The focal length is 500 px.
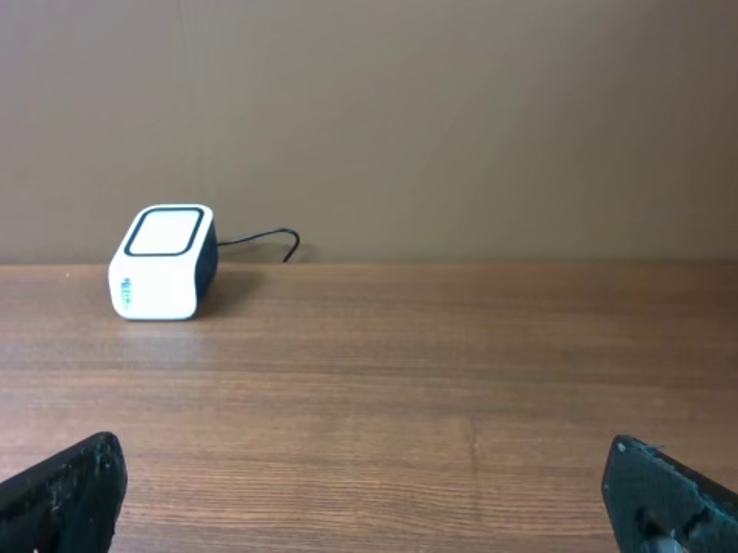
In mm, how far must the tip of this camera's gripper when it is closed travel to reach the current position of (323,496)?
240

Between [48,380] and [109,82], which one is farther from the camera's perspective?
[109,82]

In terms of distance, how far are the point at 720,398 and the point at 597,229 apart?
0.916 ft

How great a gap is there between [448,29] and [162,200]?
0.391m

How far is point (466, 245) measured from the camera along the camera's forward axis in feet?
2.082

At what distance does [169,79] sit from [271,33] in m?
0.127

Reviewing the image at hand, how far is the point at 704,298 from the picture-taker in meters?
0.534

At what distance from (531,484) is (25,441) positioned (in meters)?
0.355

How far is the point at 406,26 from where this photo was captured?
1.721 ft

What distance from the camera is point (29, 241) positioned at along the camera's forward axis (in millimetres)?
646

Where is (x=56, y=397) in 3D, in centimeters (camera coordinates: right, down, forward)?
(-25.5, 9.8, 40.1)

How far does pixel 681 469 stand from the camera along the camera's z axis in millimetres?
77

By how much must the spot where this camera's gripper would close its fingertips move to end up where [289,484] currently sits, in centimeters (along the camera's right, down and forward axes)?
(-5.0, 9.9, 22.4)

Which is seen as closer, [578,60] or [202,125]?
[578,60]

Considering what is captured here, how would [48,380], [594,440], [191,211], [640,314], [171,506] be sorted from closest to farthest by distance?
1. [171,506]
2. [594,440]
3. [48,380]
4. [640,314]
5. [191,211]

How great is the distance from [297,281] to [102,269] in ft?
0.840

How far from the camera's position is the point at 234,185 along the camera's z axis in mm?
606

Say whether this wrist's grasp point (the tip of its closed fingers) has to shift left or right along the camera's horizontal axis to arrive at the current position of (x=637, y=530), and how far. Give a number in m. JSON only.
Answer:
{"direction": "right", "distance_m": 0.047}

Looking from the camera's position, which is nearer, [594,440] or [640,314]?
[594,440]

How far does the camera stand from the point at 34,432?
0.365 m

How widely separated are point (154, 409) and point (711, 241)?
0.659 m

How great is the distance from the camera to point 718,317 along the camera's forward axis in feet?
1.633

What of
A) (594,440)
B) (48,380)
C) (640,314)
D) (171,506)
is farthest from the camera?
(640,314)

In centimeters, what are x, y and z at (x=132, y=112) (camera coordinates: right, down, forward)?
(-27.3, -18.9, 57.0)

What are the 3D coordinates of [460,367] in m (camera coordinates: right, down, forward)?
(0.078, 0.078, 0.428)

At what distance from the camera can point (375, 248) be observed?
0.639m

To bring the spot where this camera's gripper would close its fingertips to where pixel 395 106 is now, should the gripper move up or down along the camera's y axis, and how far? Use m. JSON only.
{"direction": "up", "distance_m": 0.226}
